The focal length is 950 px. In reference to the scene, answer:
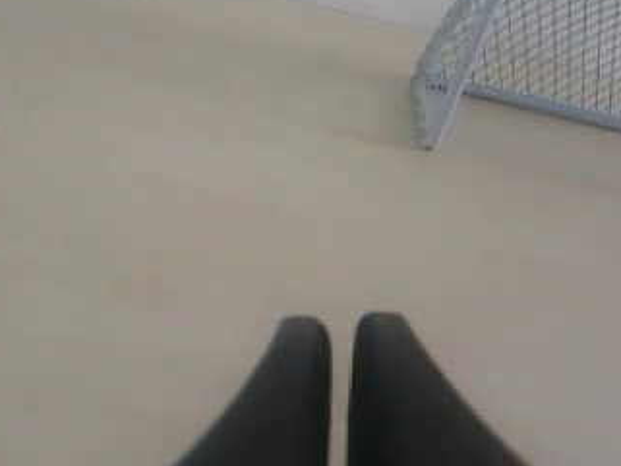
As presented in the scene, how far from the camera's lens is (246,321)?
0.41 meters

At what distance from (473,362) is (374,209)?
110 mm

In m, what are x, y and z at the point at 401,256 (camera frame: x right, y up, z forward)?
(0.045, -0.012, 0.474)

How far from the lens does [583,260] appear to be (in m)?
0.52

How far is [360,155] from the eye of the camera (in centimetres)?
54.2

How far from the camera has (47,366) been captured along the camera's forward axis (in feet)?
1.18

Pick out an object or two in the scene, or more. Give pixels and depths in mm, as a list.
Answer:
- goal (612, 68): 710 mm

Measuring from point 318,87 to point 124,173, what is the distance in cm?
17.1

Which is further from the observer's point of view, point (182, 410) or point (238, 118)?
point (238, 118)

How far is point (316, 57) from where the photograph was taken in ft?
2.06

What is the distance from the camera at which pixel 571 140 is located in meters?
0.64

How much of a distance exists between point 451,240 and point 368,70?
0.591 ft

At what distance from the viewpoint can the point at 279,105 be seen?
22.17 inches

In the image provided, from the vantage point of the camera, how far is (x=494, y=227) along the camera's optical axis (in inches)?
20.45

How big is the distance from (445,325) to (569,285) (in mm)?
93

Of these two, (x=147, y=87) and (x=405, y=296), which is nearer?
(x=405, y=296)

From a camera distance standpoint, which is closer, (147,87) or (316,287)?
(316,287)

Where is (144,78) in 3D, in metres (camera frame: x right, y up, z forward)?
(-0.095, 0.089, 0.544)
